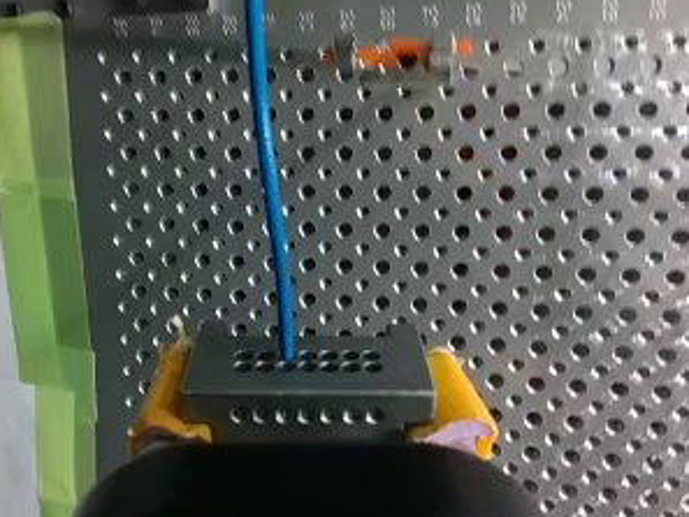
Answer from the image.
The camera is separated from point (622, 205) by 34.5 centimetres.
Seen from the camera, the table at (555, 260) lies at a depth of 35.5 centimetres.
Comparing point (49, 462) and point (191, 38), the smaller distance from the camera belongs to point (191, 38).
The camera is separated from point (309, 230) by 37.6 centimetres.
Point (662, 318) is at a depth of 35.6 centimetres.
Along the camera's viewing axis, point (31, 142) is 38.6 centimetres out.
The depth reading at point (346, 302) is 38.1 centimetres.
